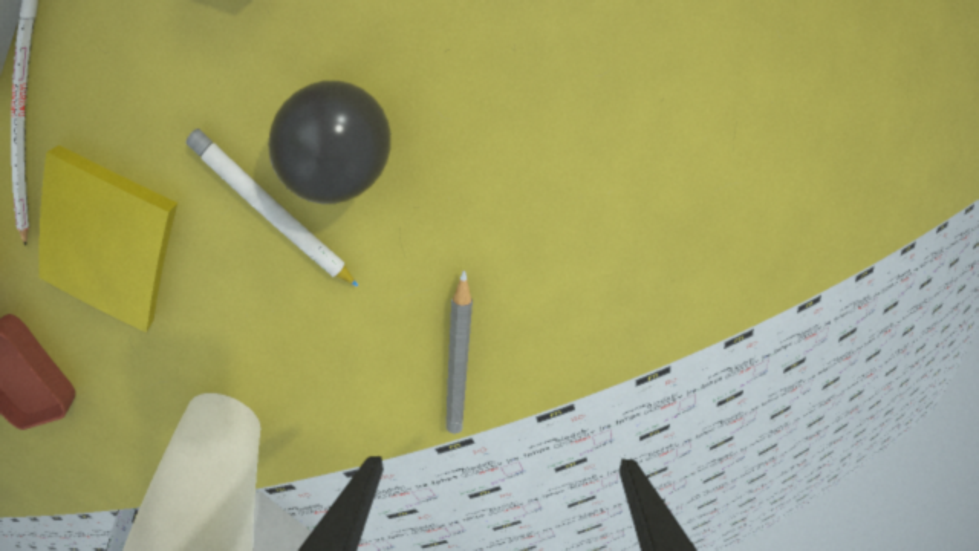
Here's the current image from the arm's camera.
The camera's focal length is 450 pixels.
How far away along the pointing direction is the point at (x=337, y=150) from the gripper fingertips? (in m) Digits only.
0.028
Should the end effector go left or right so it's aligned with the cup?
left
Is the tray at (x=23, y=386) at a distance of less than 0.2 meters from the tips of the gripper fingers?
no
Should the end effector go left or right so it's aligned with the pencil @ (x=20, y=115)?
left
